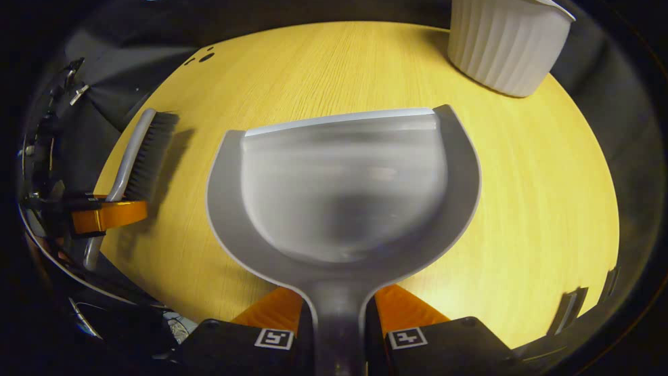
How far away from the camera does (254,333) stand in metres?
0.065

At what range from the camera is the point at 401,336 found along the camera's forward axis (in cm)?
6.5

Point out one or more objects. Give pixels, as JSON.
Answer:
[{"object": "broom", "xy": [145, 152]}, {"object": "desktop", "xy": [544, 203]}, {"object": "grey dustpan", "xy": [340, 190]}, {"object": "white ribbed garbage bin", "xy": [500, 30]}]

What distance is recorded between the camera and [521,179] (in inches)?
6.79

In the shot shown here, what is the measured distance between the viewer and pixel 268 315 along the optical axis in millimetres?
88

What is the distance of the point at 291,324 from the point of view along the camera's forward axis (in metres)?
0.081

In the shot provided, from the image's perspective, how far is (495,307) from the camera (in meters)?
0.125
